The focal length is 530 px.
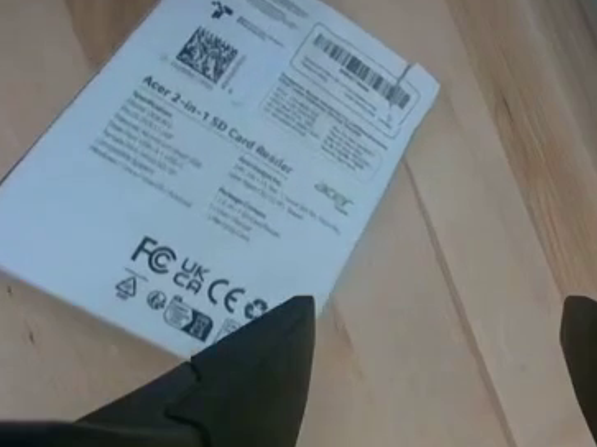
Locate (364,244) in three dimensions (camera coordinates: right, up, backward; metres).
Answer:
(0.022, -0.007, -0.174)

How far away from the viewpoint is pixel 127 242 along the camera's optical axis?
0.144 metres

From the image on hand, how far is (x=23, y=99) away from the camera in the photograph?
15.6 cm

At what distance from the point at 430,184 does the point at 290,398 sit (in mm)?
116

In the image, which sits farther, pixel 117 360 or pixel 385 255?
pixel 385 255

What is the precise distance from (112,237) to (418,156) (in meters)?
0.102

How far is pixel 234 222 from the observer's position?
151 millimetres

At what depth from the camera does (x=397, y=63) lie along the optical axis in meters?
0.175

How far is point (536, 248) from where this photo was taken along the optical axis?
0.194 metres

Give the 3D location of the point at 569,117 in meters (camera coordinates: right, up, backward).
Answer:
(0.116, 0.046, -0.212)

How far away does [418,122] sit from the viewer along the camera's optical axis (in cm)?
18.2

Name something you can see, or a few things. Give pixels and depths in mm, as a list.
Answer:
- white flat packet (199,155): 151 mm

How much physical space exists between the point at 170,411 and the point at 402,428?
121mm

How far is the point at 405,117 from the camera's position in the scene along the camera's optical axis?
0.573 feet

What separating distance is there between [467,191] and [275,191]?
0.252 ft

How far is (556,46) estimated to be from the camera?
218 mm

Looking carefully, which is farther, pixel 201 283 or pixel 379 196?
pixel 379 196

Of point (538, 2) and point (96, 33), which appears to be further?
point (538, 2)
